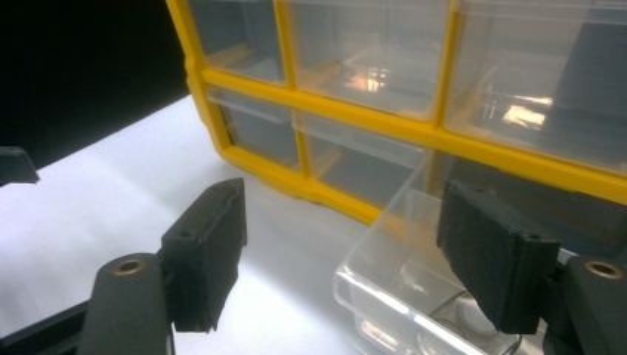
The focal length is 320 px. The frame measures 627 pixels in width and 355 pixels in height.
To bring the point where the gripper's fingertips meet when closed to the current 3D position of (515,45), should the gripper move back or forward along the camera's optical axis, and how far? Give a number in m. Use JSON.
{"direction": "forward", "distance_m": 0.041}

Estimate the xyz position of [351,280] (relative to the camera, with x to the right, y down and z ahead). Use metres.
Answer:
(0.018, 0.047, 0.147)

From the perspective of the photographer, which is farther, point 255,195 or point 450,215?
point 255,195

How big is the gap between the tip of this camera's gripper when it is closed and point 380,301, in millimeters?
57

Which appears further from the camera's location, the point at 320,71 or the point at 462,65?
the point at 320,71

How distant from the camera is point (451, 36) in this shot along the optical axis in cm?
16.5

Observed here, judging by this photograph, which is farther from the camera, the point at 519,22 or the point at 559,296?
the point at 519,22

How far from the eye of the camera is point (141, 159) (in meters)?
0.43

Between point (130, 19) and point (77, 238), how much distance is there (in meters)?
0.32

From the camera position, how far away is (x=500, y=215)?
77 millimetres

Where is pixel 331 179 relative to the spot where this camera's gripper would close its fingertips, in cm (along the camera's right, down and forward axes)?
(0.9, -0.4, 19.4)

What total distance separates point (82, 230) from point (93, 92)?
232 millimetres

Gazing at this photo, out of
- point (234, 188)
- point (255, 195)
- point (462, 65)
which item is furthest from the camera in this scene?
point (255, 195)

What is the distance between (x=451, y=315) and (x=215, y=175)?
0.932ft

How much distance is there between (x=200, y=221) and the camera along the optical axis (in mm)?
74

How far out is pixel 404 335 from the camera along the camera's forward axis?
0.433 ft

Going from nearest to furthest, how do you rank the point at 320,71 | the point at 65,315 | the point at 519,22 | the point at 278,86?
the point at 65,315, the point at 519,22, the point at 320,71, the point at 278,86

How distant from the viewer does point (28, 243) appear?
330 millimetres

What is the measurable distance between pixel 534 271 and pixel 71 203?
0.45 meters

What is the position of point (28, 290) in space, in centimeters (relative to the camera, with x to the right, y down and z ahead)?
(-25.4, 10.2, 28.6)

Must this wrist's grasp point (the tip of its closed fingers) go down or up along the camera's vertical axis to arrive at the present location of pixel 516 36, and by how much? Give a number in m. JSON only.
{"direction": "up", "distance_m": 0.073}

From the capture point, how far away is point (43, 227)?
34.7 cm

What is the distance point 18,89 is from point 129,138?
0.13 metres

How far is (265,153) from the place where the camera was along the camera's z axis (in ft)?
1.16

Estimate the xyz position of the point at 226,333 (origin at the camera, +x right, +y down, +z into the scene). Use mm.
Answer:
(-64, 116, 238)

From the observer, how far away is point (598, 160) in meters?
0.15

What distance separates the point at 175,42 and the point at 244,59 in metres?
0.31
